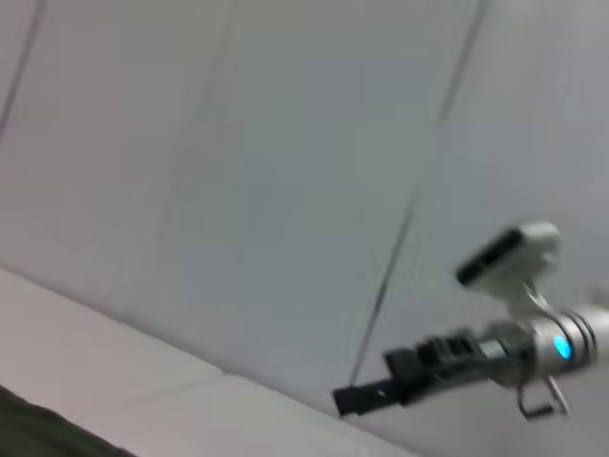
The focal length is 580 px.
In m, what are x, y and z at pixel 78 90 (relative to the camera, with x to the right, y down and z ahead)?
(-0.395, -0.255, 1.051)

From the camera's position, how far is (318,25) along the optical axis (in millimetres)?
912

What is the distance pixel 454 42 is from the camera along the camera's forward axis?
0.835 m

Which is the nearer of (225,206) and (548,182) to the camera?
(548,182)

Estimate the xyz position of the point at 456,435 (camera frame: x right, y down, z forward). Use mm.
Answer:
(212, 273, 786)

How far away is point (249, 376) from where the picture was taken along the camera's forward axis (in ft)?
2.934

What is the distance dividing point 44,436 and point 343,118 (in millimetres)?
589

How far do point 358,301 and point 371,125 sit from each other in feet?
0.863

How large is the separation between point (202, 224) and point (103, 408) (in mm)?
386

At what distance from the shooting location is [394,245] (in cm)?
83.6

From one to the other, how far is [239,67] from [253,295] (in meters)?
0.374

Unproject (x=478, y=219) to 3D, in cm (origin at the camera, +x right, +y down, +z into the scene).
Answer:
(24.6, -1.8, 79.7)

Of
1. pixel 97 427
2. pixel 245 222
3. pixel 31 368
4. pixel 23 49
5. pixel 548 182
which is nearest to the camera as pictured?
pixel 97 427

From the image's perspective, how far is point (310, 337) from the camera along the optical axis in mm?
869

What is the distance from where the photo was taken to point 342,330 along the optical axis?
0.853m

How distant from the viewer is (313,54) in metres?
0.910

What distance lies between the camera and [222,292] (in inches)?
36.57

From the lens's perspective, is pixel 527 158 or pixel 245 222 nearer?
pixel 527 158

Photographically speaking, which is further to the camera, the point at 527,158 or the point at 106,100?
the point at 106,100

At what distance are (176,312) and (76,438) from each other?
0.438 m

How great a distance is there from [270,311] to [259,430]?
22.5cm

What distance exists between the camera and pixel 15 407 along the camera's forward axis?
0.551 meters

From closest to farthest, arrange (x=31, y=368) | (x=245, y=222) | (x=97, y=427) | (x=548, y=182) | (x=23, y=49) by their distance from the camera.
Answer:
(x=97, y=427)
(x=31, y=368)
(x=548, y=182)
(x=245, y=222)
(x=23, y=49)
